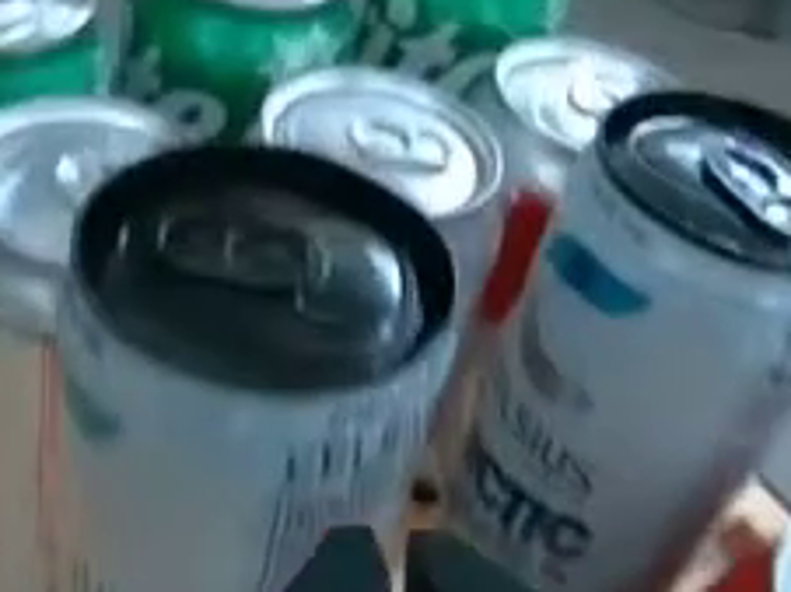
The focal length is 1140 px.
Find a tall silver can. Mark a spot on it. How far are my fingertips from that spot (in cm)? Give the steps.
Where the fingertips would meet: pixel (417, 587), depth: about 10.9 cm
Tall silver can: pixel (684, 317), depth: about 18.8 cm
Forward = object depth - fingertip depth = 18.8 - 10.9 = 7.9 cm
Right of the fingertips: about 5.2 cm
Down from the fingertips: about -3.1 cm
Straight-line distance = sqrt(forward^2 + right^2 + down^2) = sqrt(7.9^2 + 5.2^2 + (-3.1)^2) = 10.0 cm
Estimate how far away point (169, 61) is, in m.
0.293
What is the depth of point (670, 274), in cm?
18.5
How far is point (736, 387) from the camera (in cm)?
19.5
